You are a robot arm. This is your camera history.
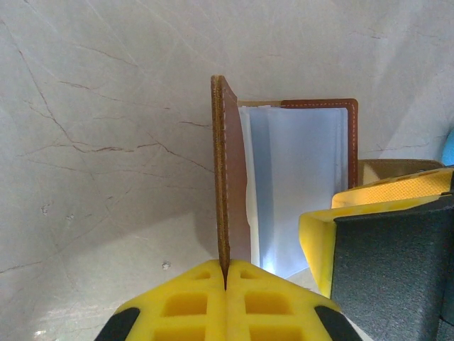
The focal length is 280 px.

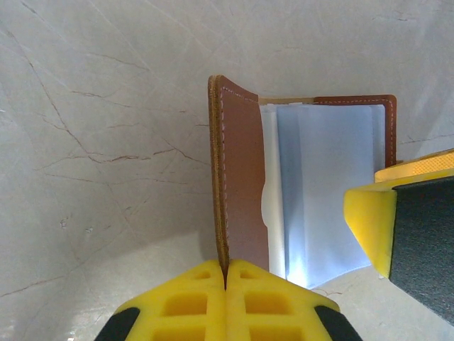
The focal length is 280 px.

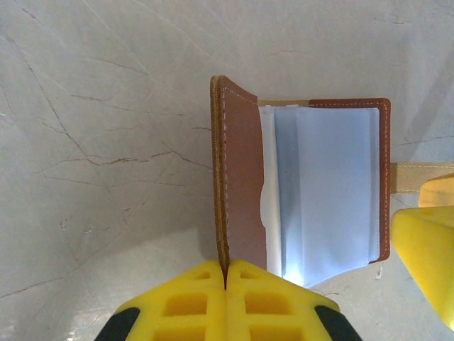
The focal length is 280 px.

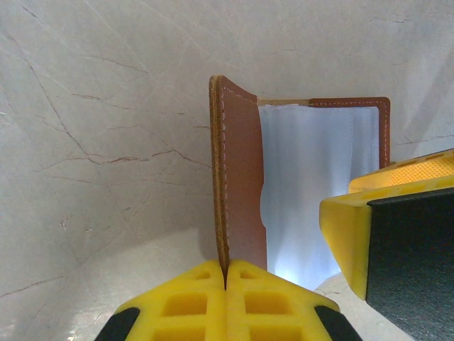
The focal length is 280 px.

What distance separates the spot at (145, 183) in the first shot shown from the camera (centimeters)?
13.3
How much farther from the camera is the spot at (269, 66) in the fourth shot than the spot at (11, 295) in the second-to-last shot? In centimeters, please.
3.8
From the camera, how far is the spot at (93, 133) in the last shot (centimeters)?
11.7
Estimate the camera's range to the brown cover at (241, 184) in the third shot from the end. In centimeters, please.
11.7
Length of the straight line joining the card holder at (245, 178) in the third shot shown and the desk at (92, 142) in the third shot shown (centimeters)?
6.6
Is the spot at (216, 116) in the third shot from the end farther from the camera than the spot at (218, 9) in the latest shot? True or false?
false
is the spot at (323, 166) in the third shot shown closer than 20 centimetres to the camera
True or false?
true
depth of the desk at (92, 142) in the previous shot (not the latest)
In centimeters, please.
11.7
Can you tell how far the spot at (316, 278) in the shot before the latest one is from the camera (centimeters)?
15.3
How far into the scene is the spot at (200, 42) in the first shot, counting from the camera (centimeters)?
14.0
